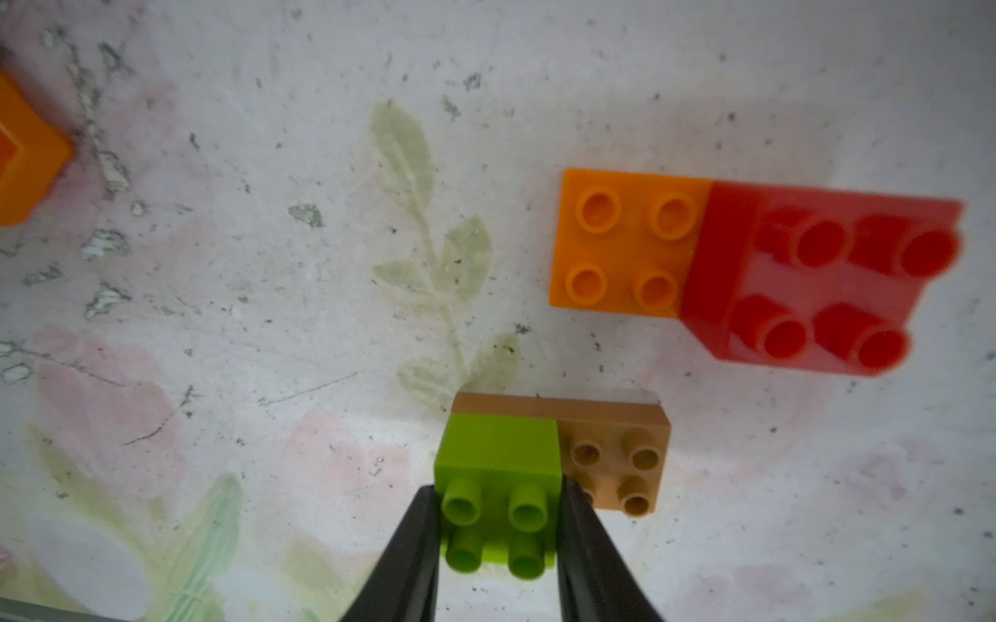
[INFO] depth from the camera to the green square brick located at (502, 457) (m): 0.088
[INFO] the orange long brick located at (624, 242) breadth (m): 0.031
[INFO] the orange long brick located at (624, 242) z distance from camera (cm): 8.1
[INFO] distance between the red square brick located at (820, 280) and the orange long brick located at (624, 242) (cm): 3.5
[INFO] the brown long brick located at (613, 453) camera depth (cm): 10.2
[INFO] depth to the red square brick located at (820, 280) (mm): 62
